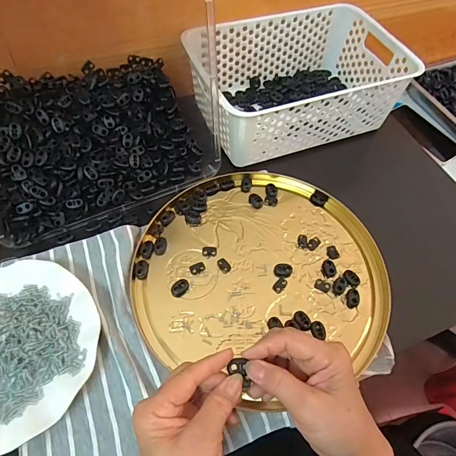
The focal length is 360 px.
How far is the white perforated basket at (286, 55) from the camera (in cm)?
56.8
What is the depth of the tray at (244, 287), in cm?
44.0
